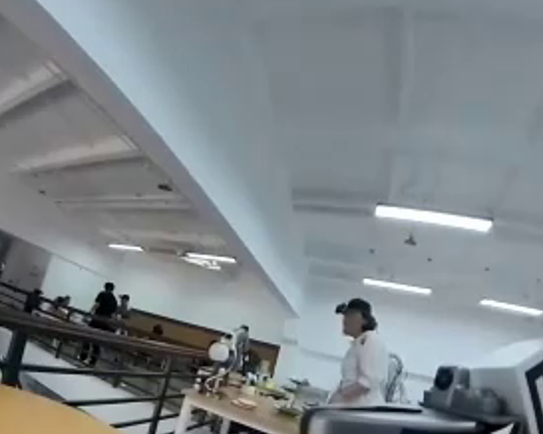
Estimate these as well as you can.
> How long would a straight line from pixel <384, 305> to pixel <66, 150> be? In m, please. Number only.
6.49
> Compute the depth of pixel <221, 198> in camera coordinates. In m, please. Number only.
2.39
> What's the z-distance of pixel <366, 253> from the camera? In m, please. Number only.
5.58
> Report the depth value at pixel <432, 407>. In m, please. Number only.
0.20
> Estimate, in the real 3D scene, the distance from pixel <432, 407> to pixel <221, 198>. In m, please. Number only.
2.27
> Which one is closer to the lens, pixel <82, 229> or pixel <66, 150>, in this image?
pixel <66, 150>
